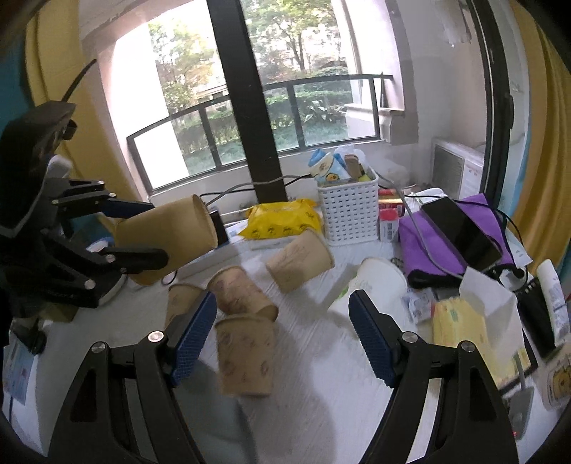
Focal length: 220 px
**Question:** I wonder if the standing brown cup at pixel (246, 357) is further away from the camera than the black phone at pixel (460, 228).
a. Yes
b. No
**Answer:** b

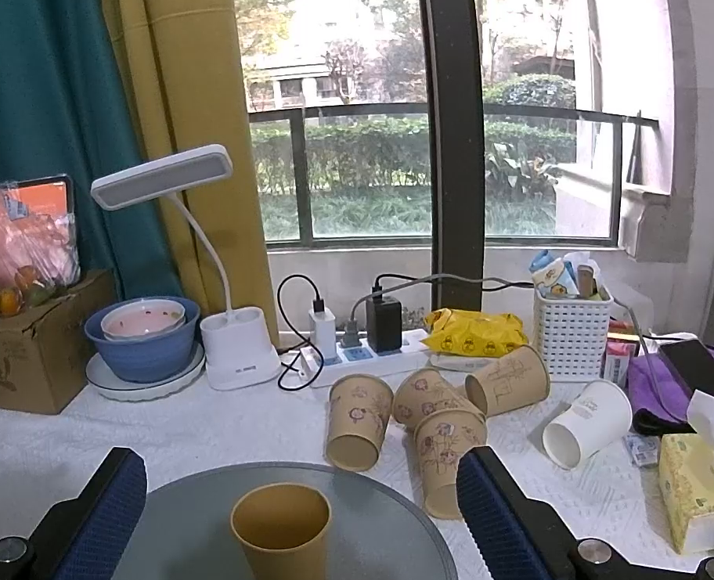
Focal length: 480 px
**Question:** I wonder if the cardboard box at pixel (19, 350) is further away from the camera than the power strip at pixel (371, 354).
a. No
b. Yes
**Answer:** a

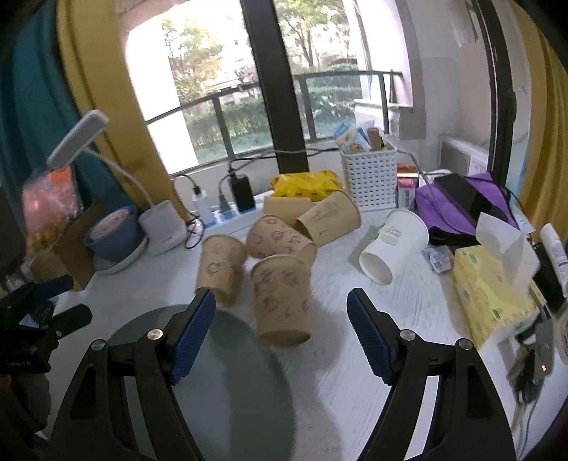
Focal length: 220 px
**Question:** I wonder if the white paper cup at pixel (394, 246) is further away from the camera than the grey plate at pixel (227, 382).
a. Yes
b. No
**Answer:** a

